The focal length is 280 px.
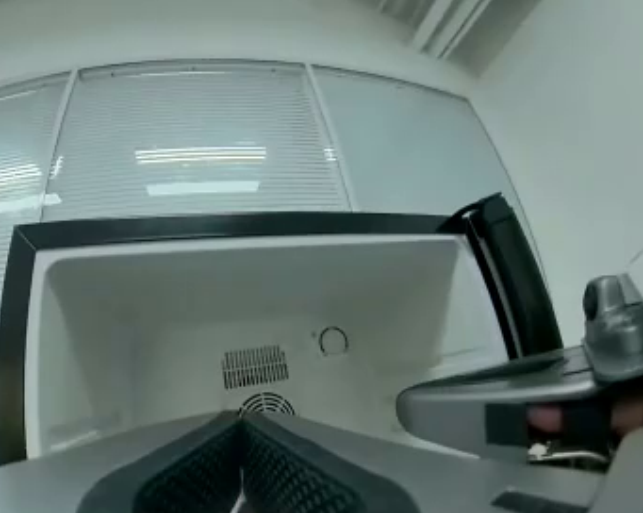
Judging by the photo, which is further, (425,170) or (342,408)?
(425,170)

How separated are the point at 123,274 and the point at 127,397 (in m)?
0.20

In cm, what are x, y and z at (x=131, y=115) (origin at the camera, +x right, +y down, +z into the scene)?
(-69.5, -56.5, 86.4)

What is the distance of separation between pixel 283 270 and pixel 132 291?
0.13 metres

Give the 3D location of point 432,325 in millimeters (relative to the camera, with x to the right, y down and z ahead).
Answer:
(129, 76, 328)

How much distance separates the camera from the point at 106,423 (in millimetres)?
184

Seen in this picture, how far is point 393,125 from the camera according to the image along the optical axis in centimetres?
132.1

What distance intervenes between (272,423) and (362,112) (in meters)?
1.41

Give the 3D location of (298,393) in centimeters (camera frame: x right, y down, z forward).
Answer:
(-2.3, 18.2, 35.9)

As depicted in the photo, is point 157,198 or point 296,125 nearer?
point 157,198

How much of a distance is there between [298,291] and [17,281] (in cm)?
24.7

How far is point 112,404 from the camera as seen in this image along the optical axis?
0.21 meters

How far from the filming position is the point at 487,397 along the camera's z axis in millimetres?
112

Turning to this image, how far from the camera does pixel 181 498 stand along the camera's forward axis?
5.6 cm

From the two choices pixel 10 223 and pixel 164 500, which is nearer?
pixel 164 500

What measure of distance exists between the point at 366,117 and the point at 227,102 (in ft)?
2.05

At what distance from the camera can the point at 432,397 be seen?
0.426ft

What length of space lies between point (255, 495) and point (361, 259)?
207 mm

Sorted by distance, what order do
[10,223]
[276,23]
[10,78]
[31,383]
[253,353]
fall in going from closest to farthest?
1. [31,383]
2. [253,353]
3. [10,223]
4. [10,78]
5. [276,23]

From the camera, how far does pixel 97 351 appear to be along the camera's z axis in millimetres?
187

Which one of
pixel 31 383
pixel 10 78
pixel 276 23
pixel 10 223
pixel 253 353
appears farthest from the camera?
pixel 276 23

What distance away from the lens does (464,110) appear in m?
1.65

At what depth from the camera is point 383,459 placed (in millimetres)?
70
